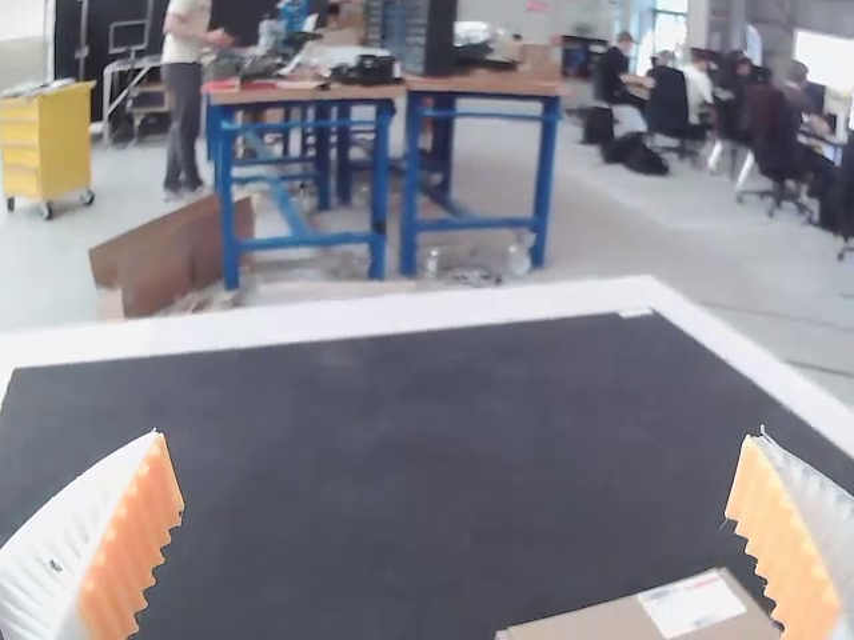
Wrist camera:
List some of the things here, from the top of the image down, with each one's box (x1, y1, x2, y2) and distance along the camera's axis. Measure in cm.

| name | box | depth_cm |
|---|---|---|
| computer monitor | [108, 20, 149, 55] | 623.9 |
| brown cardboard box | [320, 25, 364, 47] | 357.3 |
| brown cardboard box | [519, 43, 560, 80] | 326.4 |
| black office chair | [646, 67, 709, 164] | 652.6 |
| blue metal workbench | [399, 75, 560, 276] | 315.7 |
| yellow tool cabinet | [0, 83, 95, 220] | 385.5 |
| blue metal workbench | [205, 83, 404, 289] | 488.0 |
| computer monitor | [805, 83, 827, 113] | 516.5 |
| black office chair | [737, 84, 815, 224] | 546.8 |
| black backpack | [602, 132, 670, 176] | 649.8 |
| brown cardboard box | [89, 196, 255, 319] | 277.0 |

